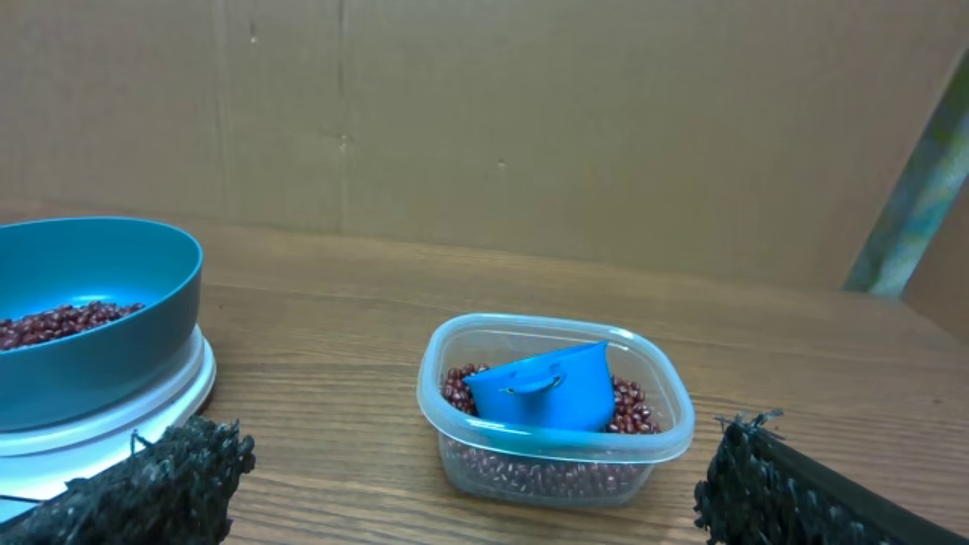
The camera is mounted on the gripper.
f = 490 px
<question>Can the hand, opened 5.2 cm, get around the blue scoop seen at 547,391? (Y/N)</question>
<answer>Y</answer>
<question>Tell me how wide the bowl seen at 536,467 is.</question>
<answer>About 15.0 cm</answer>
<question>Determine the length of the blue scoop seen at 547,391.</question>
<answer>About 7.7 cm</answer>
<question>I'm wondering how far the scale seen at 65,451 is from the bowl seen at 536,467.</question>
<answer>About 25.8 cm</answer>
